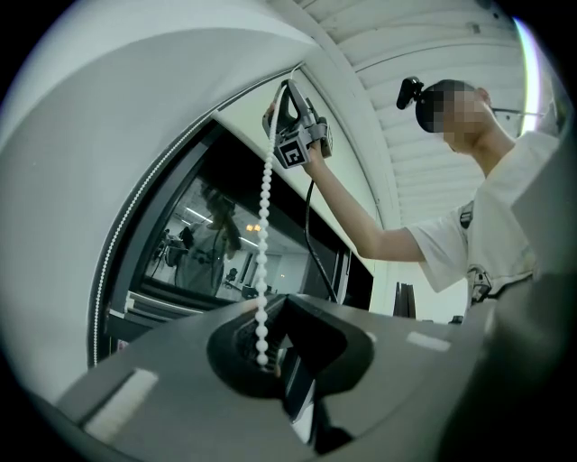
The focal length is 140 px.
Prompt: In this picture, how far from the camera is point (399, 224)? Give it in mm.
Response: 2027 mm

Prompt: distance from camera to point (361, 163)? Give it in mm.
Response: 1155 mm

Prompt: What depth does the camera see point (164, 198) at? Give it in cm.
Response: 19.5 cm

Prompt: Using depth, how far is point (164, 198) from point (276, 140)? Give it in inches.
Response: 9.8 in

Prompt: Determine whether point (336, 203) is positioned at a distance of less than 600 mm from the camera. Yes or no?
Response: yes

